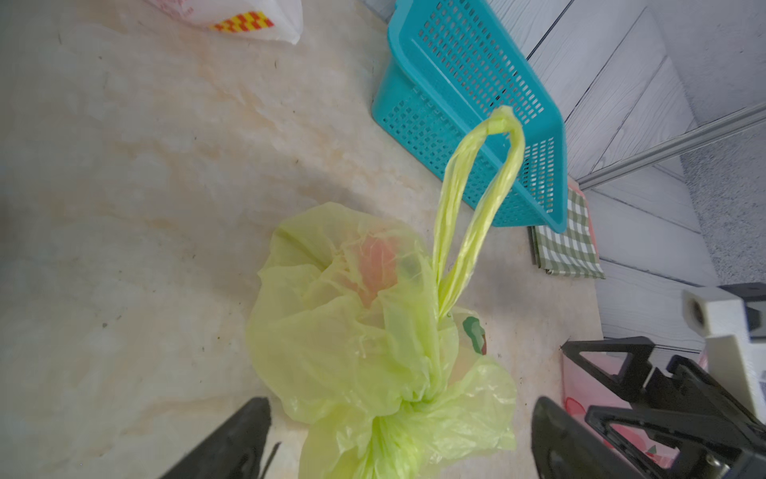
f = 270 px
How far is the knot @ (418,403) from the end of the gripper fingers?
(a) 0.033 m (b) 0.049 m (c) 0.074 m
b
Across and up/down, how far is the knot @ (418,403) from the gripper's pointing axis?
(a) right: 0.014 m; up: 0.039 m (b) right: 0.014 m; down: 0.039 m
b
